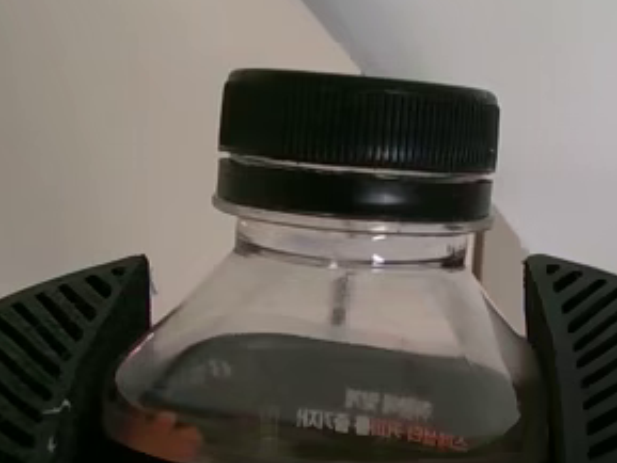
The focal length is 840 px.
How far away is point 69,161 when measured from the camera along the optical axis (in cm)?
43.5

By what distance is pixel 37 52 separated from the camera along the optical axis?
423mm

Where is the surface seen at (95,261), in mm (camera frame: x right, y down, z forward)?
(-110, 16, 446)

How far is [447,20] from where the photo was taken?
0.634m

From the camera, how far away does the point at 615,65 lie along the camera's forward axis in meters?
0.631

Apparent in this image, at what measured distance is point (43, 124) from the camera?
1.390ft

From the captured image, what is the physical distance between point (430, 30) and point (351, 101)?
1.885ft

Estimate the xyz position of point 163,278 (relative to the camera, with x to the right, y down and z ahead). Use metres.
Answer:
(-0.083, 0.028, 0.491)

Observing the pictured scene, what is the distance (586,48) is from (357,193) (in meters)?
0.579

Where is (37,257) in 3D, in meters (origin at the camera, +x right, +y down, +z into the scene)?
(-0.130, 0.013, 0.414)

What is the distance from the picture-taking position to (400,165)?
0.101 m

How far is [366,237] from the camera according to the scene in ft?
0.338

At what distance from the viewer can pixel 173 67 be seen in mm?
511

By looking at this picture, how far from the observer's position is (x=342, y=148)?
0.100 meters

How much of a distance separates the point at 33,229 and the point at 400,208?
1.123 ft

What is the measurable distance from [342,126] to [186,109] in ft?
1.409
